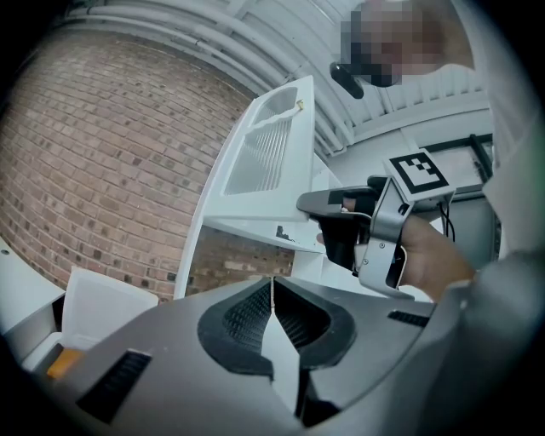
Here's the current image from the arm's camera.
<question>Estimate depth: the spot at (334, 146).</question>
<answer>roughly 1415mm</answer>
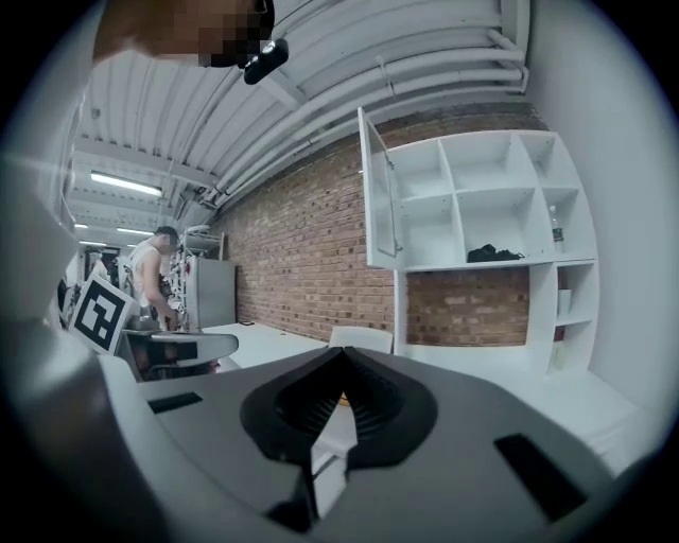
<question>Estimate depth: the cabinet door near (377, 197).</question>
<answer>roughly 519mm</answer>
